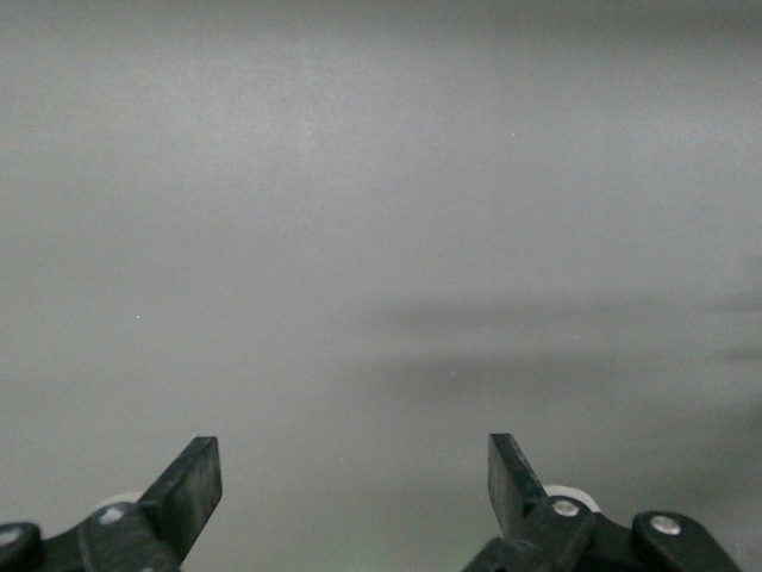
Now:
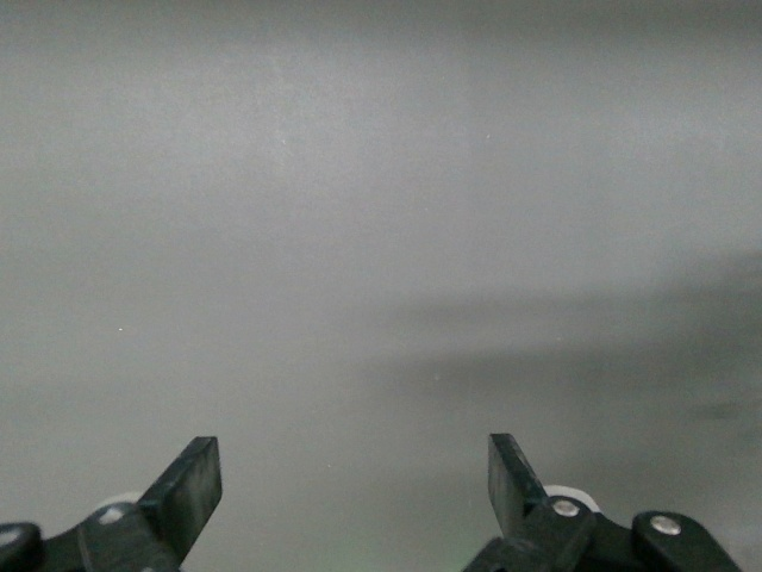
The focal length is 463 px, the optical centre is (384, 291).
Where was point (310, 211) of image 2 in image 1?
[333, 203]
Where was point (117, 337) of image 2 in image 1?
[134, 325]
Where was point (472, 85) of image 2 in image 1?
[499, 82]
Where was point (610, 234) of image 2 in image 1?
[629, 235]
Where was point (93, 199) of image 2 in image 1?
[115, 185]
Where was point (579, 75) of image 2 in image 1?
[605, 76]
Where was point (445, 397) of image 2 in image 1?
[461, 393]
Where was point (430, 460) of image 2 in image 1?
[443, 456]
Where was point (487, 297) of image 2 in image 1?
[506, 294]
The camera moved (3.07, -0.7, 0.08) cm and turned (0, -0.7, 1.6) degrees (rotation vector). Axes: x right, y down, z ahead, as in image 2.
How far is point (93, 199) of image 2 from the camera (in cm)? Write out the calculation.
Same point in image 1: (115, 185)
Lens distortion: small
With the camera's turn undone = (115, 185) rotated by (0, 0.7, -1.6) degrees = (120, 193)
Parallax in x = 120 - 93 = 27 px
Pixels from centre = 120 - 384 = -264 px
Depth = (focal length * move right - pixels from centre * move ahead) / parallax = (463 * 3.07 - (-264) * 0.08) / 27 = (1421.41 - (-21.12)) / 27 = 1442.53 / 27 = 53.4 cm
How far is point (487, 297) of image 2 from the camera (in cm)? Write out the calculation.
Same point in image 1: (506, 294)
Lens distortion: small
With the camera's turn undone = (506, 294) rotated by (0, 0.7, -1.6) degrees = (512, 291)
Parallax in x = 512 - 487 = 25 px
Pixels from centre = 512 - 384 = 128 px
Depth = (focal length * move right - pixels from centre * move ahead) / parallax = (463 * 3.07 - 128 * 0.08) / 25 = (1421.41 - 10.24) / 25 = 1411.17 / 25 = 56.4 cm
